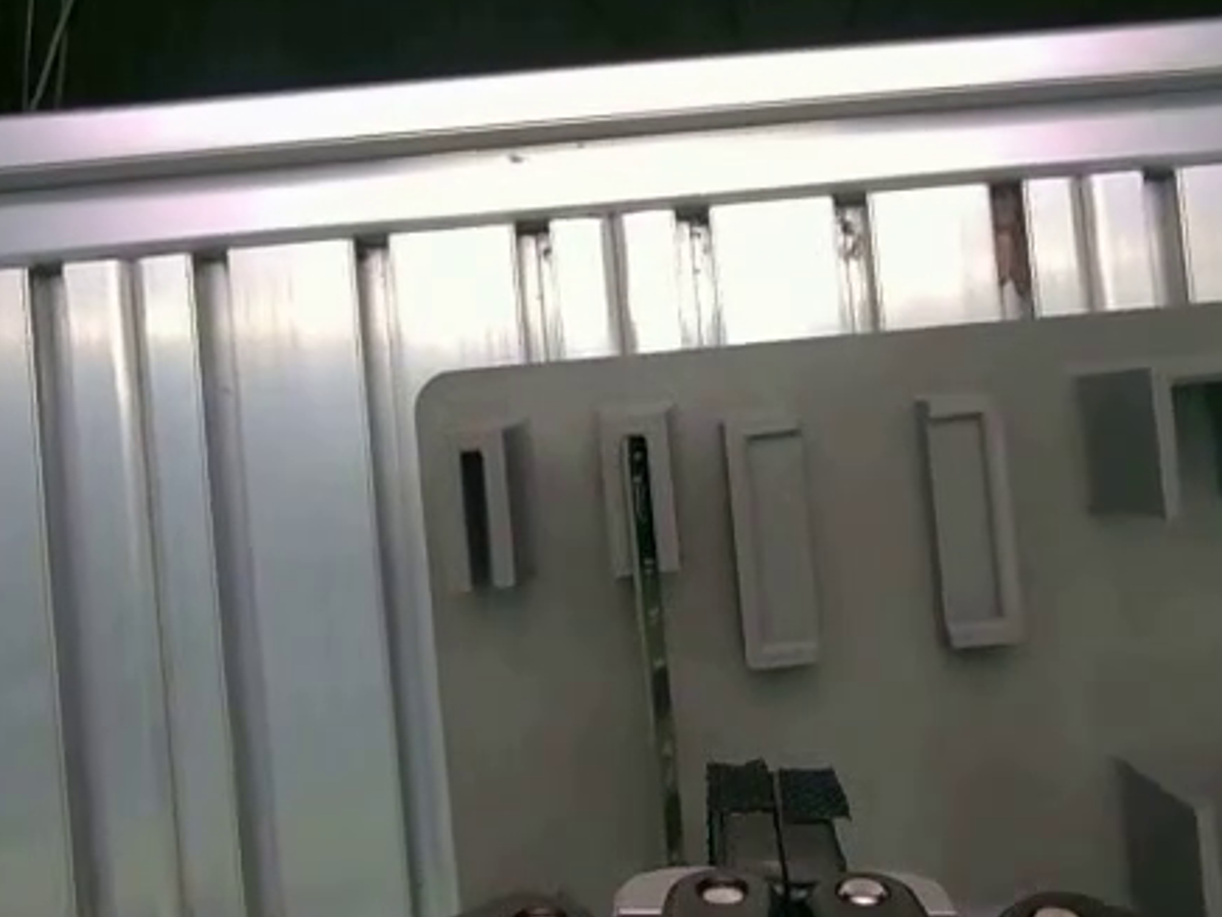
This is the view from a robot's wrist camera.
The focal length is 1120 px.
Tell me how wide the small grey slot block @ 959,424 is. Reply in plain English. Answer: The small grey slot block @ 959,424: about 19 millimetres.
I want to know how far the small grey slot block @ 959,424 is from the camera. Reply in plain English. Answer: The camera is 261 millimetres from the small grey slot block @ 959,424.
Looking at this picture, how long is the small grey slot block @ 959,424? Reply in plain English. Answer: About 58 millimetres, I think.
